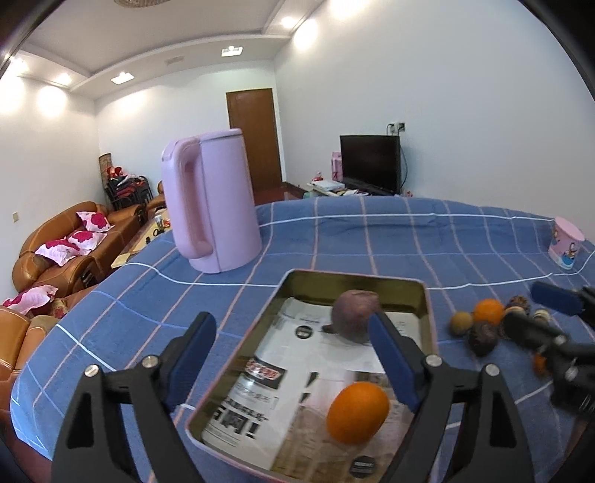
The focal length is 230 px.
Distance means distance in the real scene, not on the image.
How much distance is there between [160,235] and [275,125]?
13.592 feet

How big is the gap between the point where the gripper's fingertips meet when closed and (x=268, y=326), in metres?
0.089

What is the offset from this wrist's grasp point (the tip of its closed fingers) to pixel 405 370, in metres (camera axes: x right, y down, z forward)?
(0.042, 0.008, -0.063)

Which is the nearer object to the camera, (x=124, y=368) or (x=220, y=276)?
(x=124, y=368)

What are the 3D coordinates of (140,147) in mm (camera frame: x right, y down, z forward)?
(-2706, -1919, 3089)

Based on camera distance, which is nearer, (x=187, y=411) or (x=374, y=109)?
(x=187, y=411)

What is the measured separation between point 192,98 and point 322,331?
441.9 centimetres

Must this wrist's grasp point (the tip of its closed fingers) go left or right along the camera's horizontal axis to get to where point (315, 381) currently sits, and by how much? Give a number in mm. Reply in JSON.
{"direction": "right", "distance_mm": 21}

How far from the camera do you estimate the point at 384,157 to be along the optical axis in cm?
149.0

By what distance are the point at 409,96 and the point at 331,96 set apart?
1173 mm

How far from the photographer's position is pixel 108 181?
272.4 centimetres

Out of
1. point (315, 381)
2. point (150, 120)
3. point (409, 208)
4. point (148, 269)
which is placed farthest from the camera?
point (150, 120)

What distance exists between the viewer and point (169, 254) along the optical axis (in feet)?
1.208

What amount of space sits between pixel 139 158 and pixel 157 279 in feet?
13.731

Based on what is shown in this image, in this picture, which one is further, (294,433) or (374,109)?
(374,109)

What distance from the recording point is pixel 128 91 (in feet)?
8.273

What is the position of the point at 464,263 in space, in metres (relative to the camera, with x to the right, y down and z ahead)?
(0.279, 0.016, 0.288)

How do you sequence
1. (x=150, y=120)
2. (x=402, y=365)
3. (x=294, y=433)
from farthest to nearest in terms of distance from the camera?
(x=150, y=120) → (x=294, y=433) → (x=402, y=365)

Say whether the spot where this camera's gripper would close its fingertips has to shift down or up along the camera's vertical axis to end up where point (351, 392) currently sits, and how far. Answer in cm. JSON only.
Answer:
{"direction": "down", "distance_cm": 4.8}

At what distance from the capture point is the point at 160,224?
5.253 ft

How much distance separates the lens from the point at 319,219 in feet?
1.348

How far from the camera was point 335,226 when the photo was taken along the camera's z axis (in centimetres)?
39.9

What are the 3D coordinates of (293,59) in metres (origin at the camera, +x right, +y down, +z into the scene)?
(0.042, -2.938, 2.498)

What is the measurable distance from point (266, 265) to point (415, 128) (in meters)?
1.577

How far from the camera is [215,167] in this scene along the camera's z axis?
0.281 meters

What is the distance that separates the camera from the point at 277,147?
13.195 ft

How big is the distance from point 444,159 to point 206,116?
3.798m
